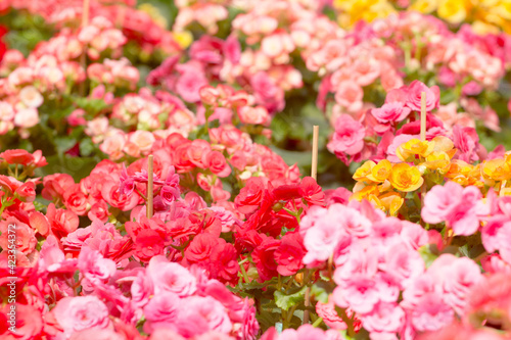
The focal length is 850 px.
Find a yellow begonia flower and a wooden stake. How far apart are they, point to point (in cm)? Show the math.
Yellow begonia flower: pixel (414, 149), depth ≈ 91.5 cm
Wooden stake: pixel (315, 177), depth ≈ 97.9 cm
Difference across the image ≈ 10.7 cm
Depth difference = 97.9 − 91.5 = 6.4 cm
Total distance = √(difference across the image² + depth difference²) = √(10.7² + 6.4²) = 12.5 cm
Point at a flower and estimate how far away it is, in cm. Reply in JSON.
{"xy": [81, 313], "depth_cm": 80.2}
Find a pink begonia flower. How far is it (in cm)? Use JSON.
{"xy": [455, 279], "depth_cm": 76.8}
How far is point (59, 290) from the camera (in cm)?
89.3
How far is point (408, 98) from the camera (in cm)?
103.3
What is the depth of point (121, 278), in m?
0.863
